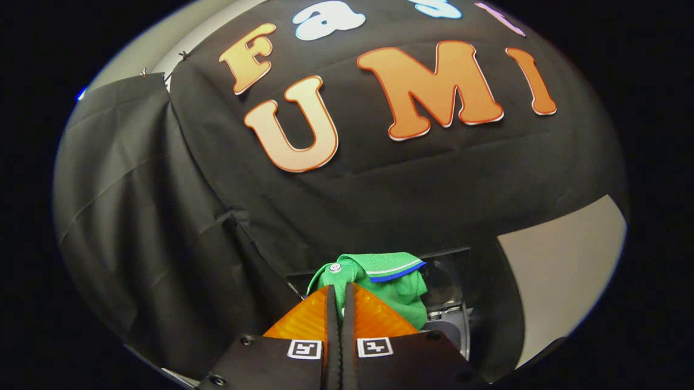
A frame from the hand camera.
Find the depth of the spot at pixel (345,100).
51.7 cm
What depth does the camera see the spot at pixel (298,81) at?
50.3 cm
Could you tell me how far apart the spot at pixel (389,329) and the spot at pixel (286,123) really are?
65.1 cm
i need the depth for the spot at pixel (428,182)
59.0 cm
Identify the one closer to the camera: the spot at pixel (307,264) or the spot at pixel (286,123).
The spot at pixel (286,123)
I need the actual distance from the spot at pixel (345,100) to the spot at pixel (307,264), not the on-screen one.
80.0 cm
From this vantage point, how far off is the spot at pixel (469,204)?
58.6 cm
